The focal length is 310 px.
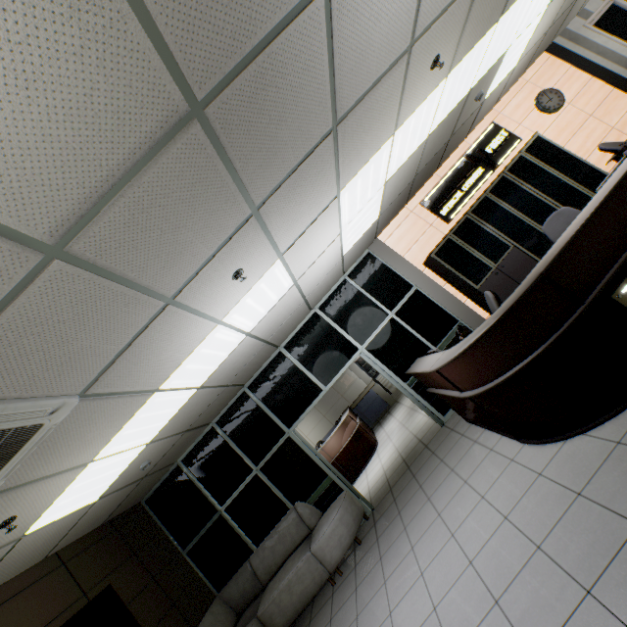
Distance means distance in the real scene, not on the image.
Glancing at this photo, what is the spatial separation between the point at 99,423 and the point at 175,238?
206 cm

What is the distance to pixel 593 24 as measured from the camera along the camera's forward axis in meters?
7.25

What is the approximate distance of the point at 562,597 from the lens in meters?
1.94

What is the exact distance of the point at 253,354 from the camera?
5.30 metres

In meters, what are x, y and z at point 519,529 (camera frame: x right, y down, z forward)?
(1.70, 1.78, 2.59)

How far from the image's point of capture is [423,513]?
4.06 metres

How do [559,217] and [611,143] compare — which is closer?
[559,217]

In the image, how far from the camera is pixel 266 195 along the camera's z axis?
257 centimetres

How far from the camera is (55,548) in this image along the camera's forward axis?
4.21 metres

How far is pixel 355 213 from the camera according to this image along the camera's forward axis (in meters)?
4.51

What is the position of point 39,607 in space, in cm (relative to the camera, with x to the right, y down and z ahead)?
(-327, 352, 375)

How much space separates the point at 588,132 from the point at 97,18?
8.95 metres

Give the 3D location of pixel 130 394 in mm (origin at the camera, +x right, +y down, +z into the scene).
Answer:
(-1773, 785, 3043)

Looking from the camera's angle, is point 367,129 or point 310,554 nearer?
point 367,129

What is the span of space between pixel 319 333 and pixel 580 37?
8.84m

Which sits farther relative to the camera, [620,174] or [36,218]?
[620,174]

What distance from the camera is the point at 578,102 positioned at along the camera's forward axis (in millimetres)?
6730

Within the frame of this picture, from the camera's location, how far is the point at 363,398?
463 inches

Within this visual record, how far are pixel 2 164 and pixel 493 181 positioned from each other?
22.9 feet

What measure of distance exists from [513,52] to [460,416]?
6.21m

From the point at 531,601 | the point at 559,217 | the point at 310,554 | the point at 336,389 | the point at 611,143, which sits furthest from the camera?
the point at 336,389

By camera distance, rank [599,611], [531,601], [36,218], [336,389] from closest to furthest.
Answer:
[36,218]
[599,611]
[531,601]
[336,389]

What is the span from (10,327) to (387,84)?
3348 millimetres
